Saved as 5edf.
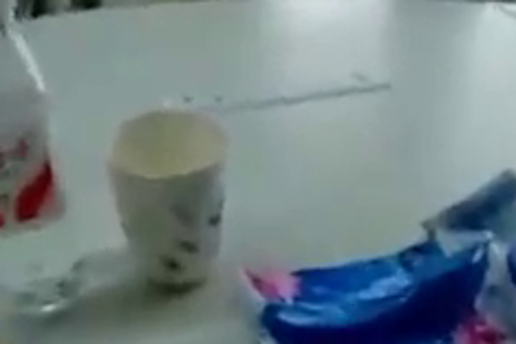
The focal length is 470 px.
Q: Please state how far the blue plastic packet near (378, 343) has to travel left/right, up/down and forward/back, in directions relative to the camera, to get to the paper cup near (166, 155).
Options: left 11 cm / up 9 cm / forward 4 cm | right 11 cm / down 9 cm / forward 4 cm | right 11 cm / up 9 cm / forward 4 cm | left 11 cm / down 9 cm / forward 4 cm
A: left 11 cm / up 9 cm / forward 4 cm
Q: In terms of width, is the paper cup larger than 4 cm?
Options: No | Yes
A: Yes
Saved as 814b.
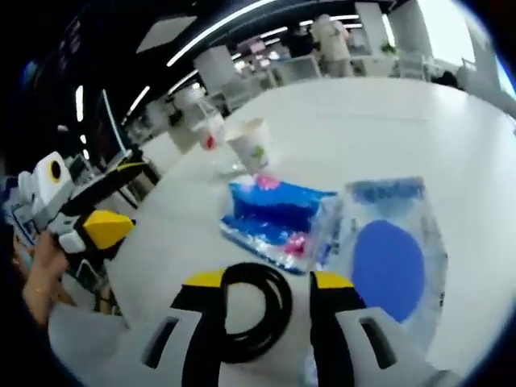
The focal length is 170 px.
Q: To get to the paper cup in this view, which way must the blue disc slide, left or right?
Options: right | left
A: left
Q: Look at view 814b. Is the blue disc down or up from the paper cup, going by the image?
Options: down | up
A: down
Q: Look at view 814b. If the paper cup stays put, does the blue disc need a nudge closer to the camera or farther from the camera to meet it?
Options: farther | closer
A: farther
